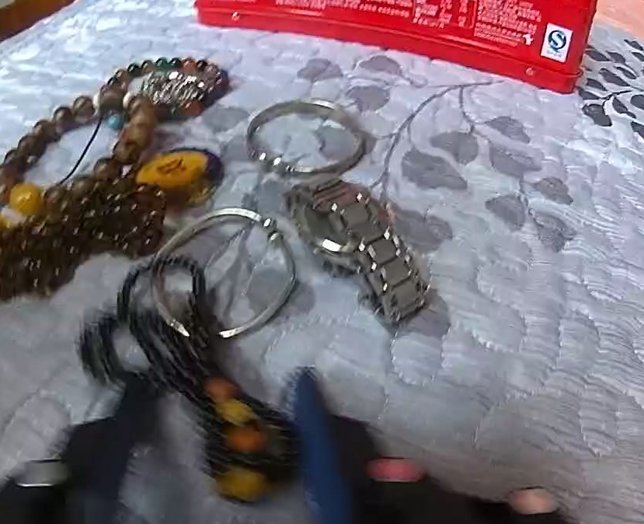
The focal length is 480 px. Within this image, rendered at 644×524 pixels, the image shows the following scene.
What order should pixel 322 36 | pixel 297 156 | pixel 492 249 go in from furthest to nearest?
pixel 322 36 > pixel 297 156 > pixel 492 249

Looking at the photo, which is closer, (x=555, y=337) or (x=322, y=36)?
(x=555, y=337)

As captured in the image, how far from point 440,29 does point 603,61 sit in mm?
150

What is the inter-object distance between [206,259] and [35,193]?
73mm

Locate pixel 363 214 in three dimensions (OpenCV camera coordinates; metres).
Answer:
(0.013, -0.014, 0.145)

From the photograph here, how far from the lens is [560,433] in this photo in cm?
11.9

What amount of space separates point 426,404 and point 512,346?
0.115ft

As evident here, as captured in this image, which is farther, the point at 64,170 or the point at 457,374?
the point at 64,170

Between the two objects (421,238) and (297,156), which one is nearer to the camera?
(421,238)

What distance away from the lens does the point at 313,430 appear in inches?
3.75

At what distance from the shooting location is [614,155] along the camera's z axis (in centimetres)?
20.7

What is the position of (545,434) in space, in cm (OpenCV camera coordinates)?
(6.6, 4.7, 11.9)

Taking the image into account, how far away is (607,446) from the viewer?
4.56 inches

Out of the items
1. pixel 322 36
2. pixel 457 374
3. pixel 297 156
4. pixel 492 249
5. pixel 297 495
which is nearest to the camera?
pixel 297 495

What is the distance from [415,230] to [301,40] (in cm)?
15.8

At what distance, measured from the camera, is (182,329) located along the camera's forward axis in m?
0.130

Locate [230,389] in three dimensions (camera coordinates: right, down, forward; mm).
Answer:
(-23, 33, 117)

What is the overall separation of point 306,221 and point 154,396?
7.0 cm

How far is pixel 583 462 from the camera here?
0.113 m

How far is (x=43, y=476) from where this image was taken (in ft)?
0.217

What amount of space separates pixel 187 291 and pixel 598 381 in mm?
134

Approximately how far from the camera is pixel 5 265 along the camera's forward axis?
0.446 ft

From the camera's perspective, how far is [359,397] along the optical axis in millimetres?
125
